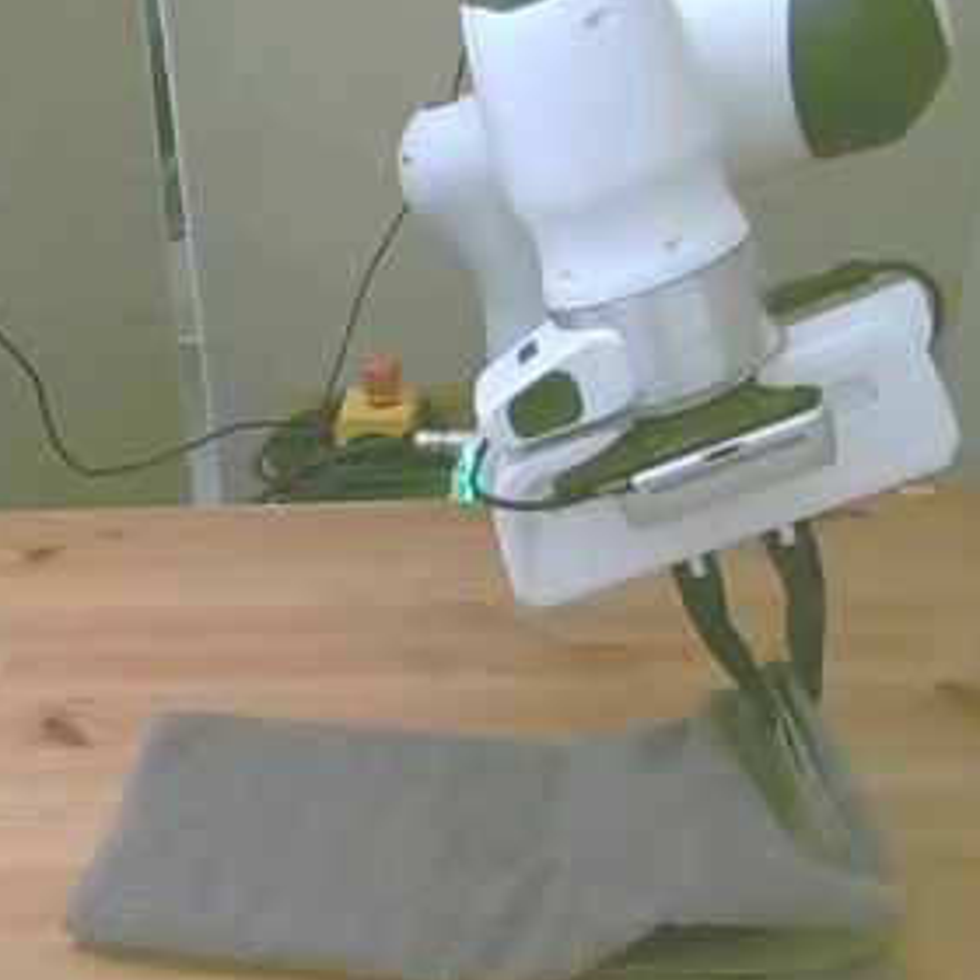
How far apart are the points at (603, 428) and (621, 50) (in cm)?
14.7
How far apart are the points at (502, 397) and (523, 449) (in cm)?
2.6
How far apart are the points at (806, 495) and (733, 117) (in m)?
0.160
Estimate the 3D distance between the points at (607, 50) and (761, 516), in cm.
20.6
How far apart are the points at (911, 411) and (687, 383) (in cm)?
10.3
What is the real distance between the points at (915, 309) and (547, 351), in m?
0.151
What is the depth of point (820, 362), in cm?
56.7
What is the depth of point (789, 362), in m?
0.569
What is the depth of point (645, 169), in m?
0.516
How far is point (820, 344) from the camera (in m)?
0.565
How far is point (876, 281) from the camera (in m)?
0.567
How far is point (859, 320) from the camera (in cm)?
56.2
